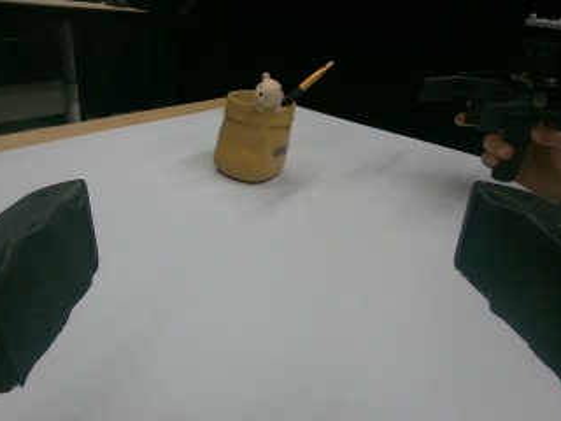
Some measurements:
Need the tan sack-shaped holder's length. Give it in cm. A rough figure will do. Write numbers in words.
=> Eleven centimetres.
